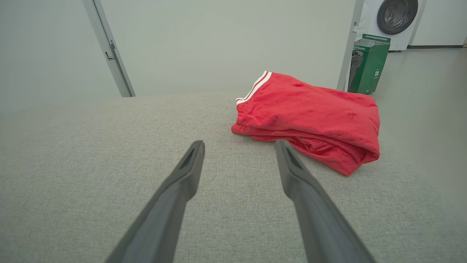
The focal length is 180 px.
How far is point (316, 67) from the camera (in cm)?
70.3
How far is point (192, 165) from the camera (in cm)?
8.6
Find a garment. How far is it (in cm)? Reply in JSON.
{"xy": [310, 113], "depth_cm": 23.9}
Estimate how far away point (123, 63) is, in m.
0.75
